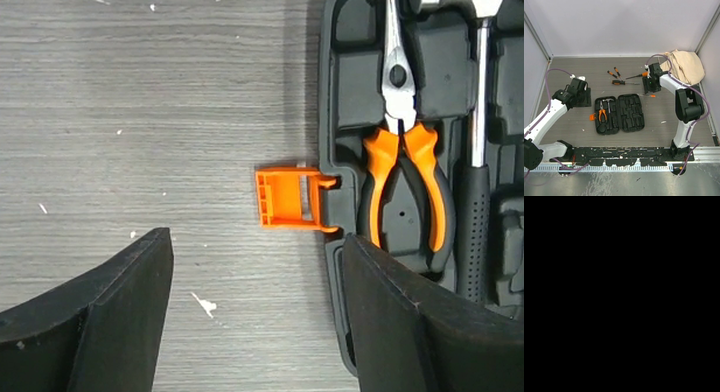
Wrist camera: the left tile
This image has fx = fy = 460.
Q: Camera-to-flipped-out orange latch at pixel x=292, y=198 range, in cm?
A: It's roughly 27.7 cm from the lens.
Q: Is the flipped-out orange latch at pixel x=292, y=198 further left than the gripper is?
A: nope
